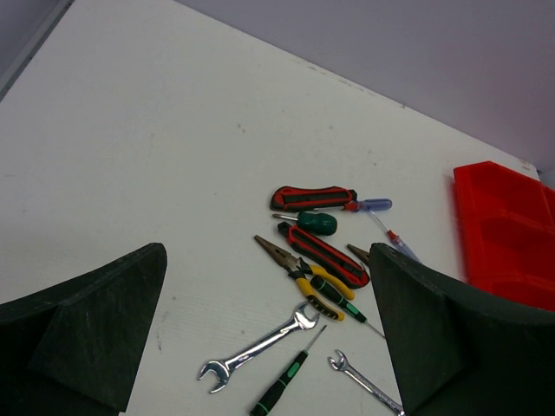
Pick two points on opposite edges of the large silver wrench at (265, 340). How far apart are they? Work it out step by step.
Physical size ≈ 13.4 cm
Edge pixels: (216, 374), (305, 314)
Size in the image = sqrt((305 - 216)^2 + (374 - 314)^2) = 107 px
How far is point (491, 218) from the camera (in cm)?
60.6
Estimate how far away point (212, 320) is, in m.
0.400
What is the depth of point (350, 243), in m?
0.532
